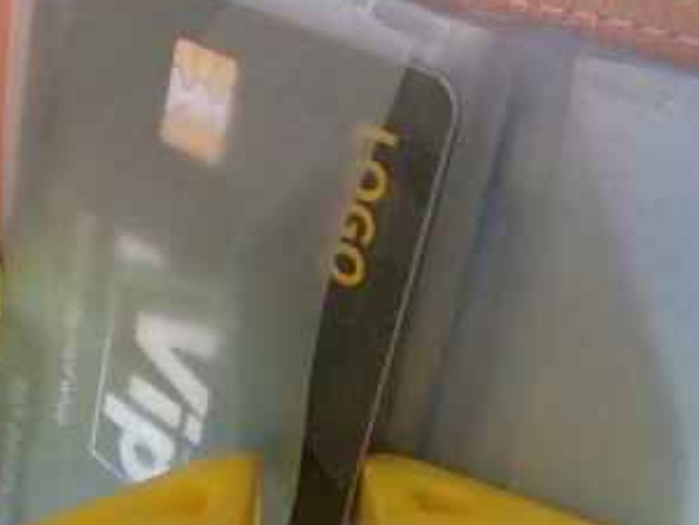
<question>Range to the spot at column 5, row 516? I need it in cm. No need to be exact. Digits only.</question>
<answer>13</answer>
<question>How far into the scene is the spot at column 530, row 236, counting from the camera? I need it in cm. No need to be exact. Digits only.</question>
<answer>8</answer>
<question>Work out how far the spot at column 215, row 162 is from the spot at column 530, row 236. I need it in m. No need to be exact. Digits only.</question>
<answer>0.03</answer>
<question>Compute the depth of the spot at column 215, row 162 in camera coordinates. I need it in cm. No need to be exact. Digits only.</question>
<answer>10</answer>
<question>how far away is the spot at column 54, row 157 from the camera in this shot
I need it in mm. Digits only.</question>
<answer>111</answer>
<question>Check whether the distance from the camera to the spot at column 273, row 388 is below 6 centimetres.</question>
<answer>nope</answer>
